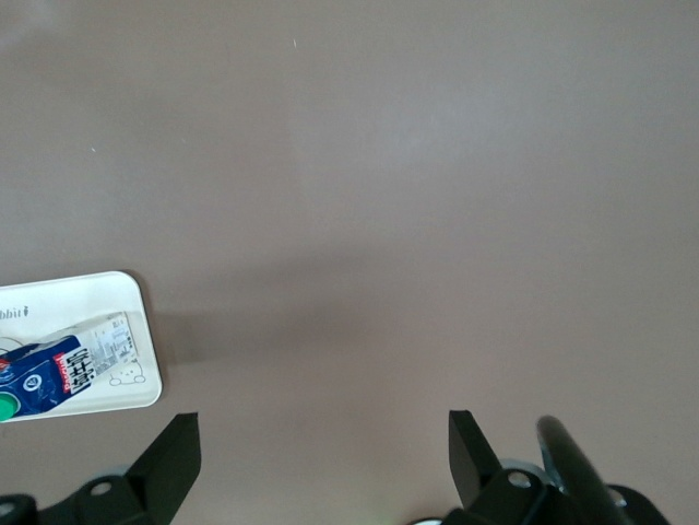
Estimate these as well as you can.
Please determine how far apart the point at 173,335 and the point at 174,217 are. Give it in m. Answer in JSON. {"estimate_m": 0.183}
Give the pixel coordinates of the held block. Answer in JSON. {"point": null}
Does this frame include the milk? Answer in JSON. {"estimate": true}
